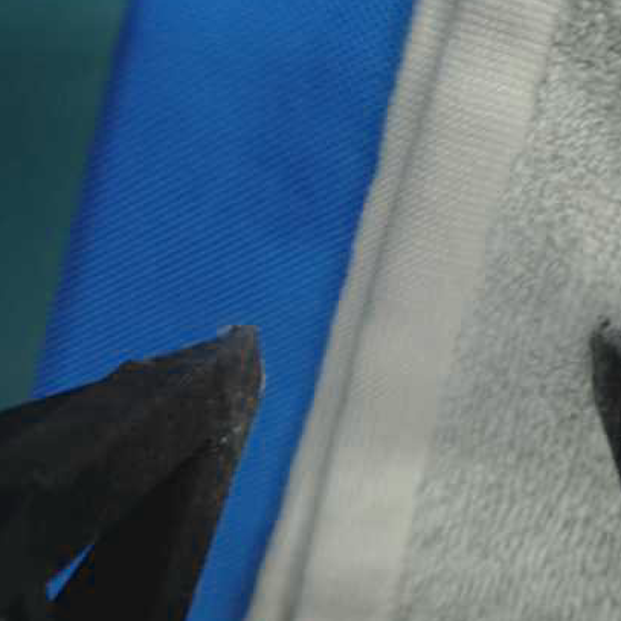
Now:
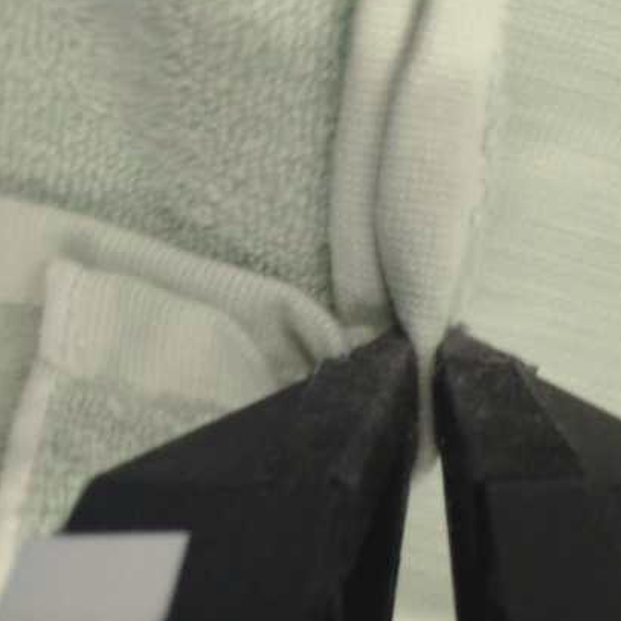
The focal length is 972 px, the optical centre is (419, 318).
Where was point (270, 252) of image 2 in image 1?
out of view
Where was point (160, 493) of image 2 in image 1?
on the gripper
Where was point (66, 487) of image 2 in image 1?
out of view
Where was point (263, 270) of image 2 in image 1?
out of view
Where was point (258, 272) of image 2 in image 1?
out of view
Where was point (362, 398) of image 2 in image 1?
on the gripper
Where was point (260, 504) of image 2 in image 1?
on the gripper
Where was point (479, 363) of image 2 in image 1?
on the gripper
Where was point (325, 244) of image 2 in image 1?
out of view
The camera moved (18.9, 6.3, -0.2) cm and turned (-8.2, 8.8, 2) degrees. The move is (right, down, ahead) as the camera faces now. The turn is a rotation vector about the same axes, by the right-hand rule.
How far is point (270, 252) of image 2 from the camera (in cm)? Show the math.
In image 1: out of view, so can't triangulate
Depth by eye ≈ 15.4 cm
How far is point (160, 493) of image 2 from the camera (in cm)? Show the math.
In image 1: it moves with the camera, so can't triangulate
Depth by eye ≈ 8.2 cm
